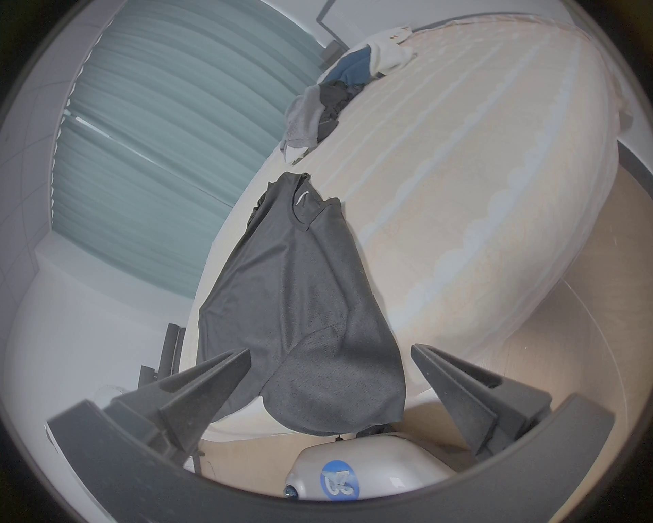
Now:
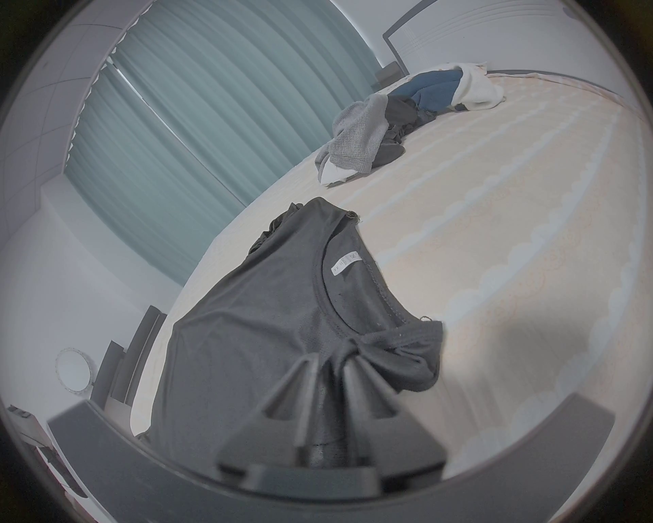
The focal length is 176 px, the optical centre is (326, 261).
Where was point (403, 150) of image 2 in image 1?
[337, 123]
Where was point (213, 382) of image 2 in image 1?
[240, 307]
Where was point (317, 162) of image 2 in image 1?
[282, 149]
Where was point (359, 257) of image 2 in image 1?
[309, 193]
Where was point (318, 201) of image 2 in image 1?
[285, 174]
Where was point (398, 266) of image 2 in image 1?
[328, 189]
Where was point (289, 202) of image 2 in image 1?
[267, 182]
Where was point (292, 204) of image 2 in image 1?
[269, 183]
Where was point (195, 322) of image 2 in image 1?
[217, 294]
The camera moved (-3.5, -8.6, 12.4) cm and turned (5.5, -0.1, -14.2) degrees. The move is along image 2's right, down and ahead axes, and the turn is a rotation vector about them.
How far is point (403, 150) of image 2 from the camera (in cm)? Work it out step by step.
Match in image 1: (337, 123)
Lens distortion: too large to triangulate
Depth ≈ 27.9 cm
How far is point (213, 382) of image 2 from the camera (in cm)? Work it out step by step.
Match in image 1: (240, 307)
Lens distortion: too large to triangulate
Depth ≈ 18.1 cm
